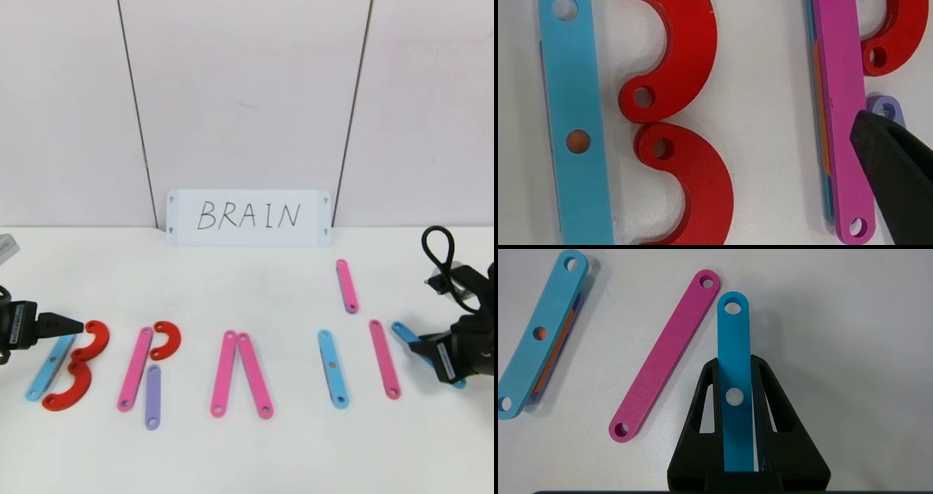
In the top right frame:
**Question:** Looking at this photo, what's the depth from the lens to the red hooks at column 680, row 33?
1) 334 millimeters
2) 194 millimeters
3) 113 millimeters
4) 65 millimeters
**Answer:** 2

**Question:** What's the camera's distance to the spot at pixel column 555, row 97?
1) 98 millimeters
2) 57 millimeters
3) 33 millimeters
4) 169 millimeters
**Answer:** 4

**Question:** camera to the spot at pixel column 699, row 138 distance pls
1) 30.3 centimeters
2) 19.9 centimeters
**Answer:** 2

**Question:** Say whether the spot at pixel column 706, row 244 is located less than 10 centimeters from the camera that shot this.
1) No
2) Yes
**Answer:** 1

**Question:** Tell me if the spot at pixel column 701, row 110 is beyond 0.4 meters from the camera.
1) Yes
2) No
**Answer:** 2

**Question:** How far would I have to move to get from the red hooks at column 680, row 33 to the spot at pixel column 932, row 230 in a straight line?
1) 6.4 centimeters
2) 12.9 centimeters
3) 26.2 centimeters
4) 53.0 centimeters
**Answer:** 2

